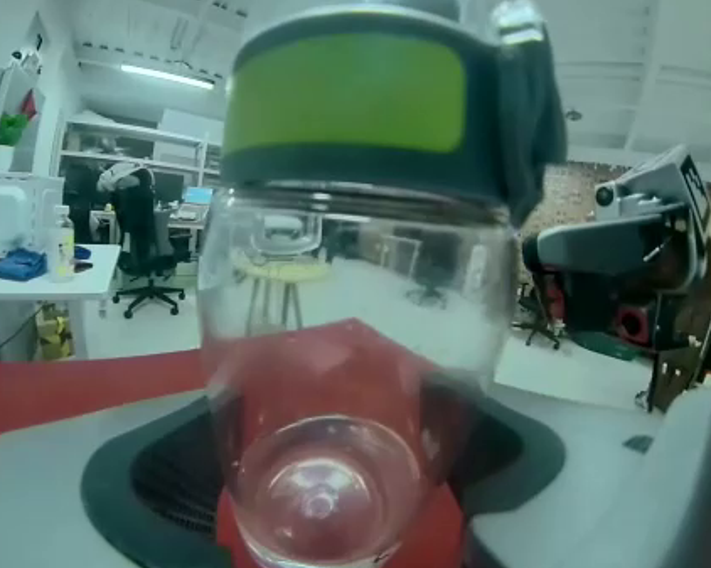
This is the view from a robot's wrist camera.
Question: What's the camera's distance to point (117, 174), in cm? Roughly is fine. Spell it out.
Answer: One hundred twenty centimetres.

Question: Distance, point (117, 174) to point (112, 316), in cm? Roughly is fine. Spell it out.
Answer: One hundred eleven centimetres.

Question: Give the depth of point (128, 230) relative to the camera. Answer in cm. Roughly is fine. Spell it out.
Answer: One hundred forty-eight centimetres.

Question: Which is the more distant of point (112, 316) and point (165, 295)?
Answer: Point (165, 295).

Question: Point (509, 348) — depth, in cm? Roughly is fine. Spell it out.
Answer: Two hundred fifty-eight centimetres.

